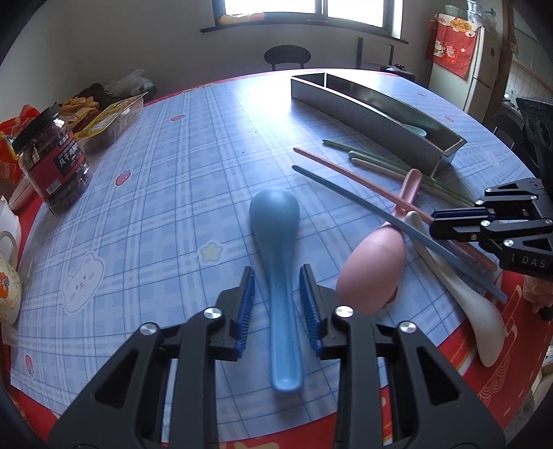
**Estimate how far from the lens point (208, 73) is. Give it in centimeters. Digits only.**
94.4

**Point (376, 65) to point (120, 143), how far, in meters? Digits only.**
1.748

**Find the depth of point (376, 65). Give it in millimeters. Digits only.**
1180

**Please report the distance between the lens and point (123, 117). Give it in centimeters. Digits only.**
29.2

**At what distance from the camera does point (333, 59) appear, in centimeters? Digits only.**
109.7

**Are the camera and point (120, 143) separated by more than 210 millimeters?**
Yep.

